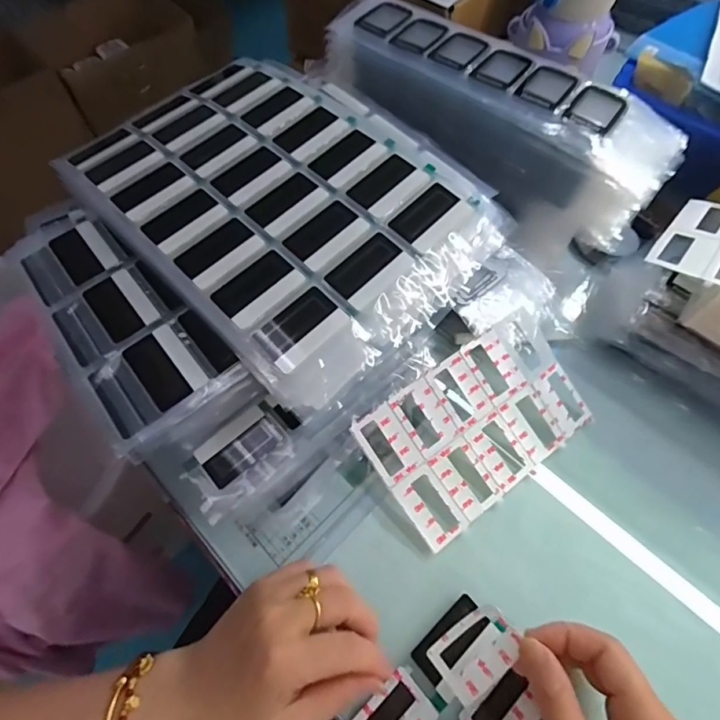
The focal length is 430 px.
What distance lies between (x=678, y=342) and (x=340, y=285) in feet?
0.928

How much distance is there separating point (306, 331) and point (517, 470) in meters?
0.201

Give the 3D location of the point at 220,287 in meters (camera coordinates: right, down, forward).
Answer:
(-0.091, -0.047, 0.275)

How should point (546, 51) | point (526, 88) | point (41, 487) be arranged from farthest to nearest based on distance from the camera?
point (41, 487) → point (546, 51) → point (526, 88)

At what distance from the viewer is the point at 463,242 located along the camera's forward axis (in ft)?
1.006

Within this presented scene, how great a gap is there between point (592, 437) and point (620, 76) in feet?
1.210

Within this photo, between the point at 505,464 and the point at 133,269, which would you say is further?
the point at 505,464

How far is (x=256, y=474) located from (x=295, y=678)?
0.118m

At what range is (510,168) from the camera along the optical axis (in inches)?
14.37

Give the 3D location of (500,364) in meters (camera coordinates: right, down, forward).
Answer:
(0.112, 0.003, 0.354)

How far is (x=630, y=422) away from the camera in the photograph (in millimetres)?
406

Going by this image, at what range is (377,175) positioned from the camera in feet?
1.042

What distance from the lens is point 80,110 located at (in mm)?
1417

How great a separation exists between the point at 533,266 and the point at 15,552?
2.005ft

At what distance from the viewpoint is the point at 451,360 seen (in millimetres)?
345

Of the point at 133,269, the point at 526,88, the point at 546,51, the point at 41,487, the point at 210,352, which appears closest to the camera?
the point at 210,352

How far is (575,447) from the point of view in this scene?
0.422m

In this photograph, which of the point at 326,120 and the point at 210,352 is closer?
the point at 210,352

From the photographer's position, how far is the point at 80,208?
0.336m

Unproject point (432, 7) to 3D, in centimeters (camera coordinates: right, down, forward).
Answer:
(9.8, -48.4, 58.1)

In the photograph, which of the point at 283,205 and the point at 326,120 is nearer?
the point at 283,205

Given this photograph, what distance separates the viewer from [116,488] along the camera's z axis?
53.4cm

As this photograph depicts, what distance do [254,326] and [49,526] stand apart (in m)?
0.418
